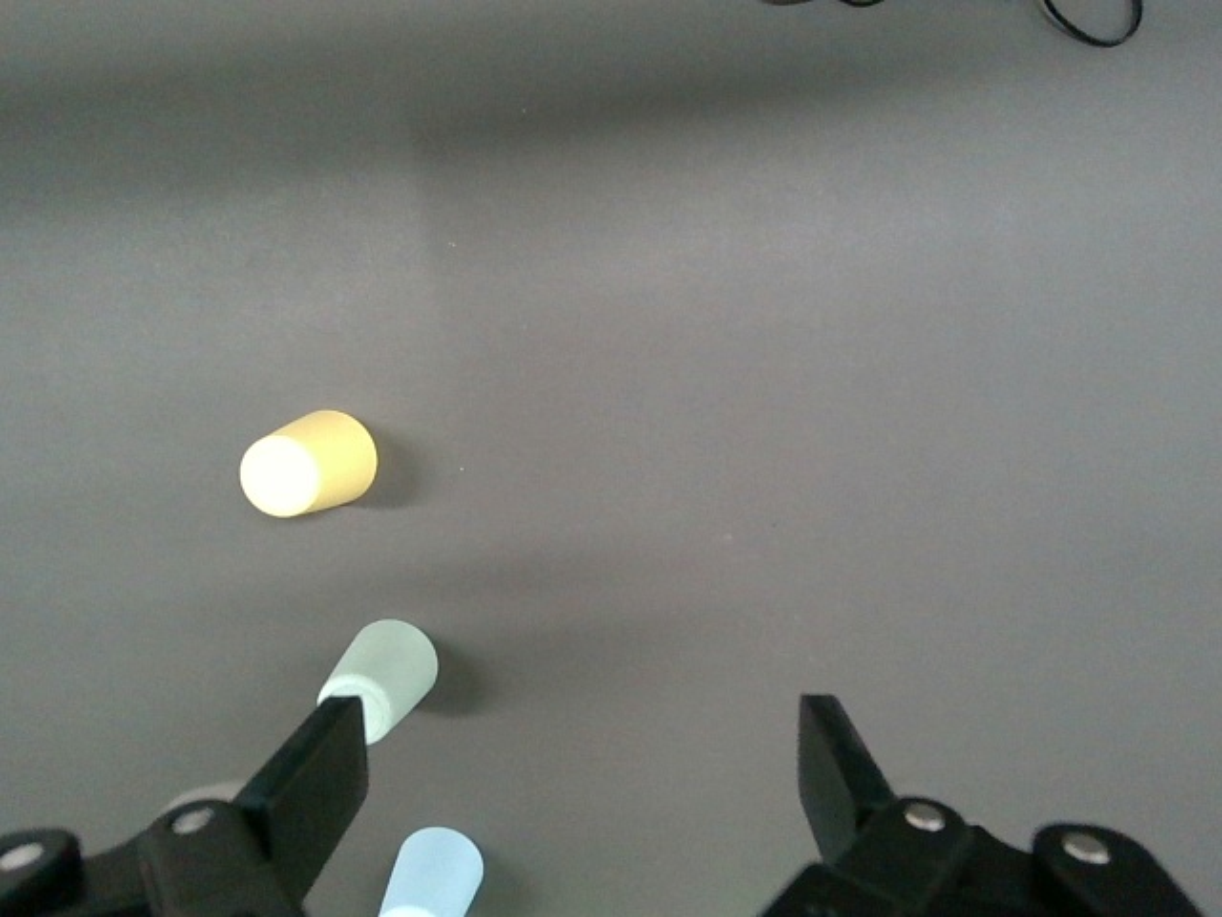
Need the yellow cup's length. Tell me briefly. About 10.2 centimeters.
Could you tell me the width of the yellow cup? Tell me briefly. 6.5 centimeters or so.
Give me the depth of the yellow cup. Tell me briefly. 50.6 centimeters from the camera.
